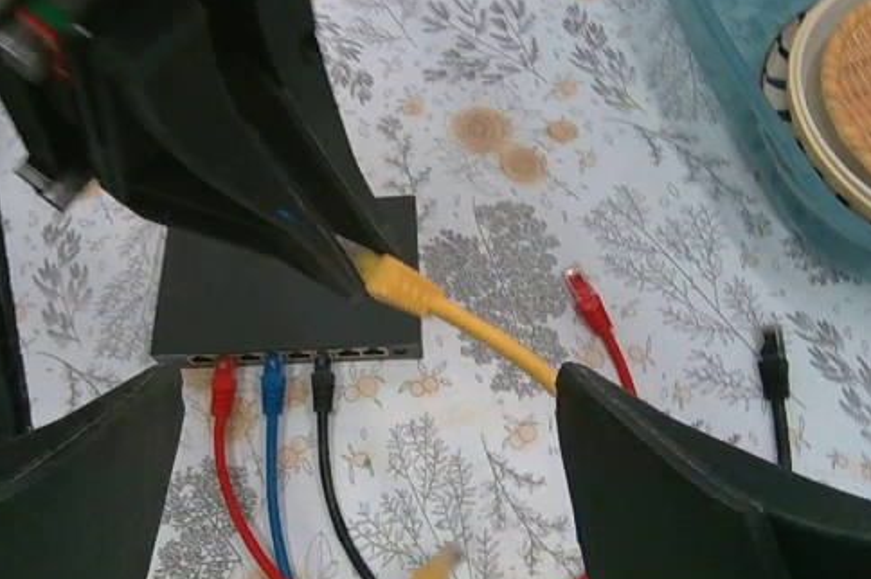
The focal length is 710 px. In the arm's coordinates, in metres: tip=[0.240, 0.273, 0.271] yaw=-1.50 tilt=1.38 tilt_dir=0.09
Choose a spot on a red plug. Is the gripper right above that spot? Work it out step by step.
Red plug: pixel (224, 385)
Where the gripper would land: (416, 559)
Gap right in the image: about -0.108 m
Gap up in the image: about 0.093 m
Image right, in the arm's axes = (cos(yaw), sin(yaw)) = (cos(-1.50), sin(-1.50)) = (0.071, -0.997)
Image up, in the arm's axes = (-sin(yaw), cos(yaw)) = (0.997, 0.071)
Move = gap right * image right + gap up * image up = -0.108 * (0.071, -0.997) + 0.093 * (0.997, 0.071) = (0.085, 0.114) m
Target = tip + move = (0.240, 0.273) + (0.085, 0.114) = (0.325, 0.387) m
Length of the move = sqrt(0.085^2 + 0.114^2) = 0.142 m
Lined up (within 0.02 m)? 0.142 >= 0.02, so no
